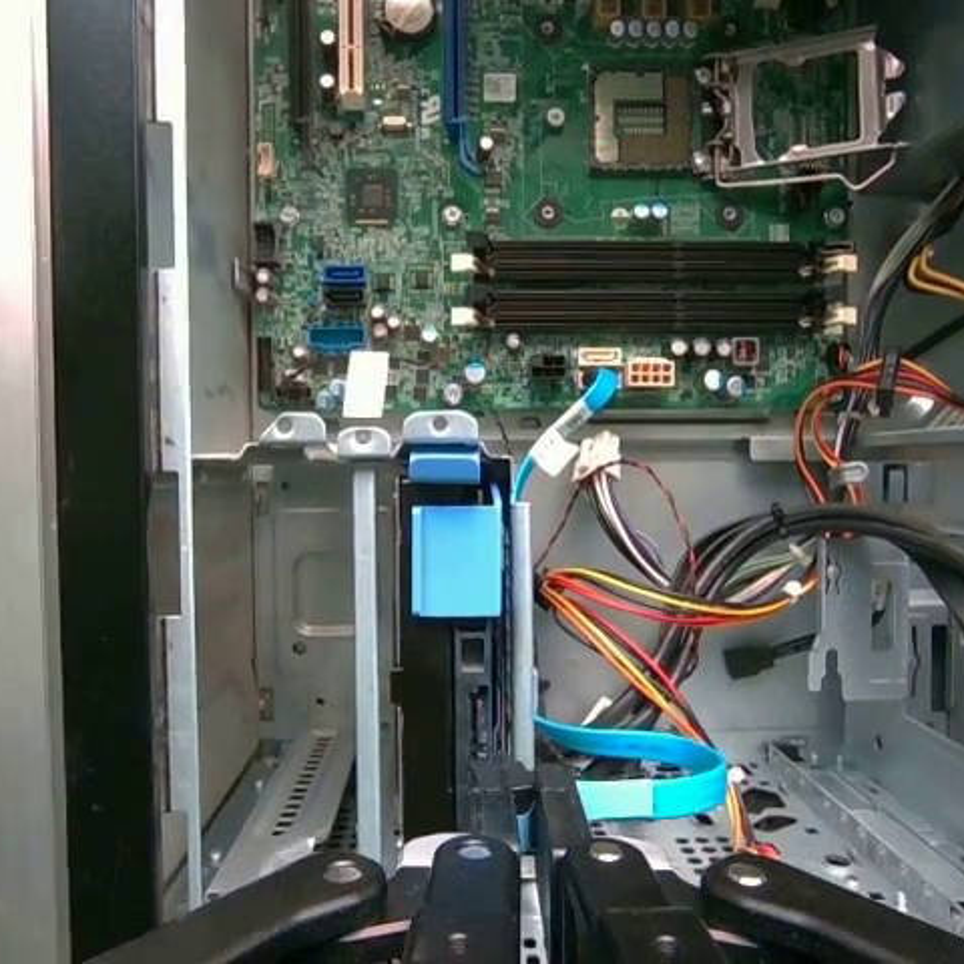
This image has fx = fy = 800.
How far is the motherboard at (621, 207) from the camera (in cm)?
32.8
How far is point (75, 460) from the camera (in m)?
0.167
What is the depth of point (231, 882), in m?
0.205
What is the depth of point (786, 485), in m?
0.344
